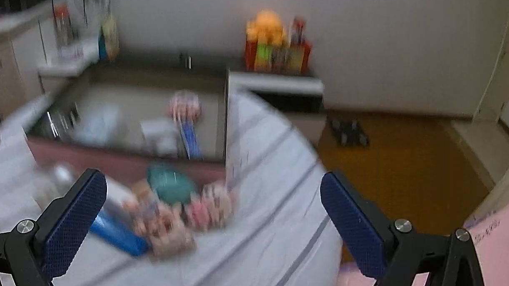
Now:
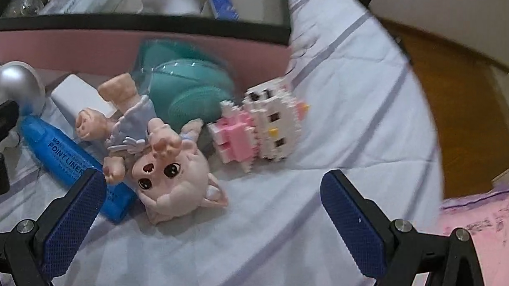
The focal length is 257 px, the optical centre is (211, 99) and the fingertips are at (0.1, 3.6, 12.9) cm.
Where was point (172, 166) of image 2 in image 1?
[168, 224]
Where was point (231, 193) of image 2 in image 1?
[197, 241]
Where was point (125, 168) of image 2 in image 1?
[145, 227]
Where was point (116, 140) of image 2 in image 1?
[142, 213]
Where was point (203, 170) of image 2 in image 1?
[183, 227]
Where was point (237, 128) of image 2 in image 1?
[199, 209]
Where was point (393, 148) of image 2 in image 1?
[294, 216]
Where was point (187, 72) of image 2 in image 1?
[172, 180]
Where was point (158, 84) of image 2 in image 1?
[159, 186]
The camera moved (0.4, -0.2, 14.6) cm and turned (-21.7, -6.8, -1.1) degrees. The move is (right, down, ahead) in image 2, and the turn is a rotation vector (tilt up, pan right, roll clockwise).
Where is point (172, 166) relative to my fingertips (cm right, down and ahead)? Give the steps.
Same point in image 1: (168, 224)
Lens distortion: too large to triangulate
Depth ≈ 11.3 cm
Right of the camera = (x - centre x) * depth / focal length = (172 - 211) * 11.3 / 257 = -1.7 cm
Down from the camera = (y - centre y) * depth / focal length = (166 - 99) * 11.3 / 257 = 2.9 cm
Offset = (right, down, depth) - fingertips = (-1.7, 2.9, 11.3) - (0.1, 3.6, 12.9) = (-1.8, -0.7, -1.6) cm
Between the fingers? maybe
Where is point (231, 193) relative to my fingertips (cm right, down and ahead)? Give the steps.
Same point in image 1: (197, 241)
Lens distortion: too large to triangulate
Depth ≈ 13.6 cm
Right of the camera ≈ 1.1 cm
Down from the camera ≈ 5.2 cm
Offset = (right, down, depth) - fingertips = (1.1, 5.2, 13.6) - (0.1, 3.6, 12.9) = (1.0, 1.6, 0.7) cm
Between the fingers? maybe
